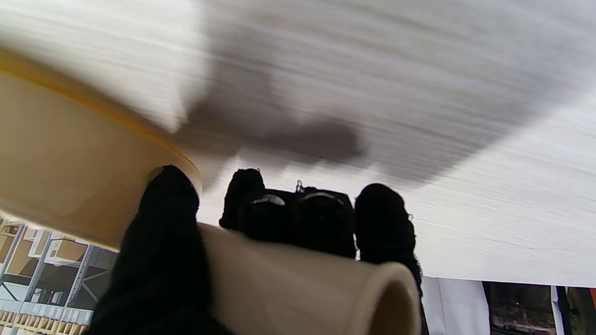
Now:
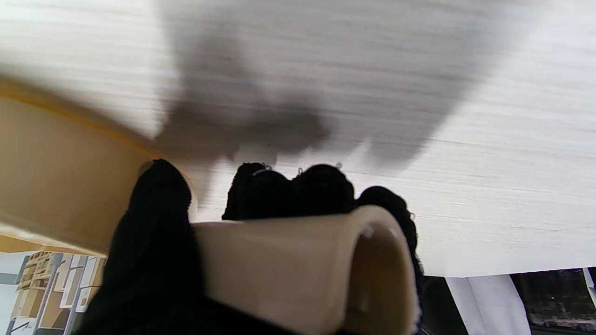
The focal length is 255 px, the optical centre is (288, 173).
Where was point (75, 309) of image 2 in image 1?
[44, 259]
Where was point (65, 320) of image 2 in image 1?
[33, 269]
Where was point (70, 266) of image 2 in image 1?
hidden
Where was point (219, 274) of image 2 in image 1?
on the gripper
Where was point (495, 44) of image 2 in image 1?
out of view
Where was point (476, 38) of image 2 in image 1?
out of view
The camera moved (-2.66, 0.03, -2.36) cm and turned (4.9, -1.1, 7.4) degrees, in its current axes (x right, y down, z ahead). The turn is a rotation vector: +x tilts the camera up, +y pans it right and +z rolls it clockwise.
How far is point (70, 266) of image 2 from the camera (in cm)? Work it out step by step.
Same point in image 1: hidden, so can't triangulate
Depth by eye: about 76.1 cm
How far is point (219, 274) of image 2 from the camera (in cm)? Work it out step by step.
Same point in image 1: it moves with the camera, so can't triangulate
Depth by eye: about 6.2 cm
